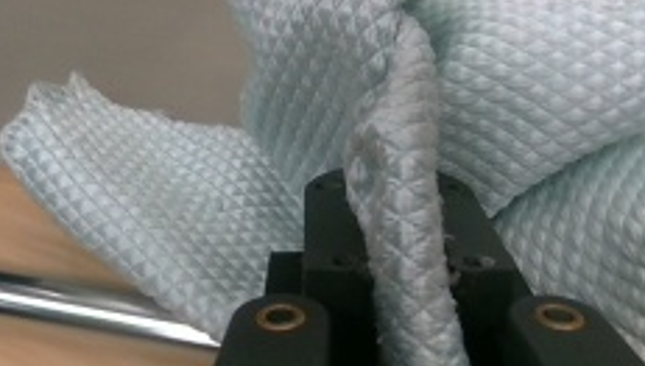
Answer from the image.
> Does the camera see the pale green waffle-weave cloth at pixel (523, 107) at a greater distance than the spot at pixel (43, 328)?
no
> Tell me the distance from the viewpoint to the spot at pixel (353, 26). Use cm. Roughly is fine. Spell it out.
eight centimetres
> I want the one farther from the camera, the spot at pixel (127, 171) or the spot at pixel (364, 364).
the spot at pixel (127, 171)
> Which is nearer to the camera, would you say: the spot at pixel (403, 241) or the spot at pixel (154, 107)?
the spot at pixel (403, 241)
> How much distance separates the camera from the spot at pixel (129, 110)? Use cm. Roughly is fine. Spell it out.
twelve centimetres
